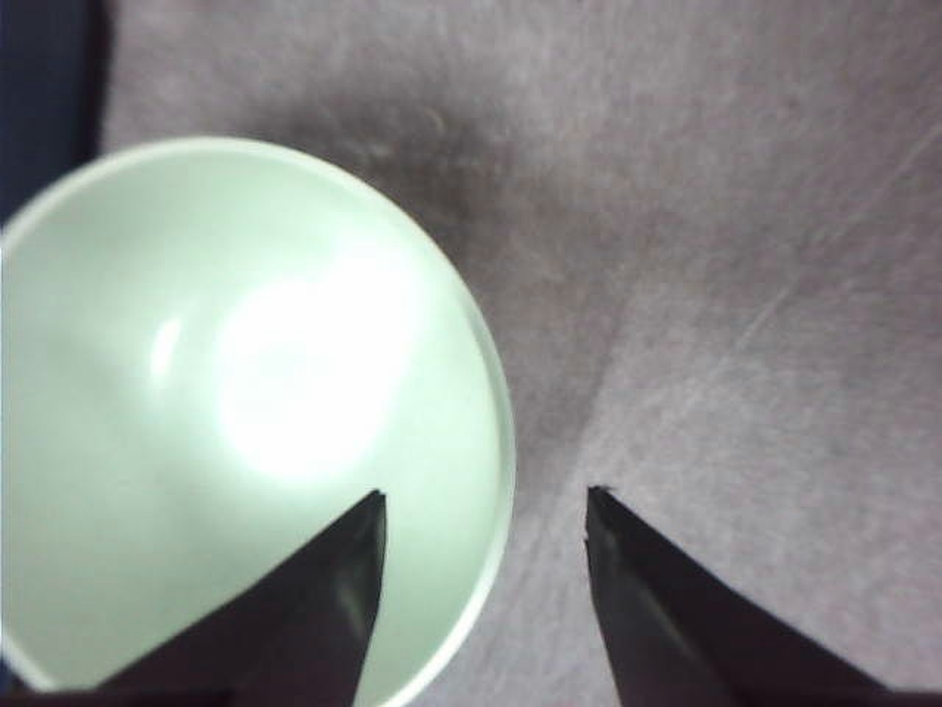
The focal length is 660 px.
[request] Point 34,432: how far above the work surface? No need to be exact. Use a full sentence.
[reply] Point 34,432 is 3 cm above the work surface.
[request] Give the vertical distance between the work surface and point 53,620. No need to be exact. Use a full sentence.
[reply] Relative to the work surface, the height of point 53,620 is 4 cm.
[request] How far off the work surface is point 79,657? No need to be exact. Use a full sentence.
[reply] Measured up from the work surface, point 79,657 is at 4 cm.
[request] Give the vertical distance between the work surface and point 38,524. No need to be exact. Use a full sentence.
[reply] Relative to the work surface, the height of point 38,524 is 3 cm.
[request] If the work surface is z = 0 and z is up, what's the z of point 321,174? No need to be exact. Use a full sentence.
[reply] Measured up from the work surface, point 321,174 is at 5 cm.
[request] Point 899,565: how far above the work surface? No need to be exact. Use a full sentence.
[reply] Point 899,565 is 0 cm above the work surface.
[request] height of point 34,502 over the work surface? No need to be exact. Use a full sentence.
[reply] Relative to the work surface, the height of point 34,502 is 3 cm.
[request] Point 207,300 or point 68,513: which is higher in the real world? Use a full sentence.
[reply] Of point 207,300 and point 68,513, point 68,513 is higher.
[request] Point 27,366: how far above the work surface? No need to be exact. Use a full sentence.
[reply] Measured up from the work surface, point 27,366 is at 4 cm.
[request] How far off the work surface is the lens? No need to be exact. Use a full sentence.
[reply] The lens's height over the work surface is 19 cm.
